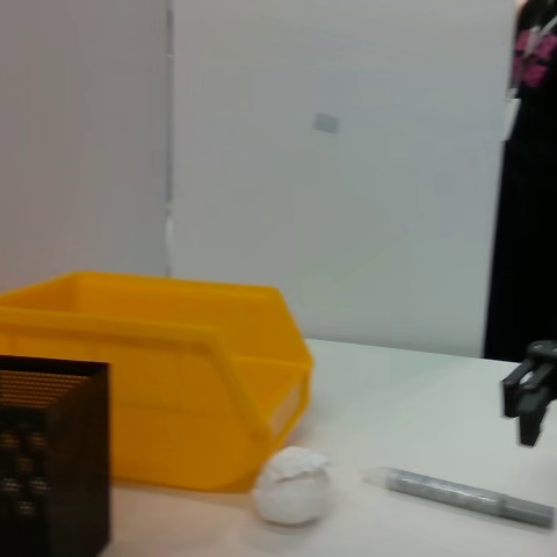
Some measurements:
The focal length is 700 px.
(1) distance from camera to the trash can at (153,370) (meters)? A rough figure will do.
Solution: 0.47
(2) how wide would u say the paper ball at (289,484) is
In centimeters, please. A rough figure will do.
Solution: 5
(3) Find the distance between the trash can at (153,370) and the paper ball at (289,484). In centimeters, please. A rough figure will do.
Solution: 12
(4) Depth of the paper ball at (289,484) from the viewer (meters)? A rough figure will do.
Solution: 0.44
